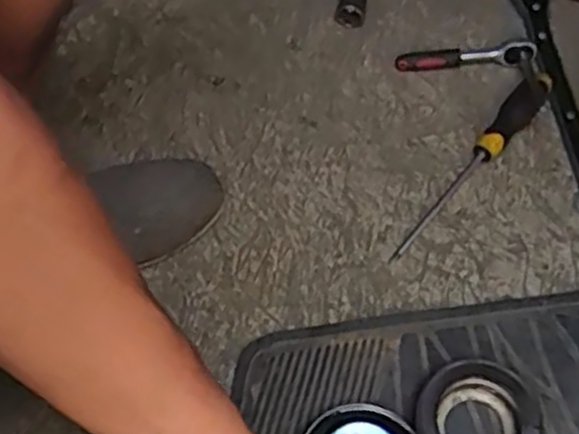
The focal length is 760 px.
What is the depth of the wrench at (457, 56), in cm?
77.6
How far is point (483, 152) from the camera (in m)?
0.69
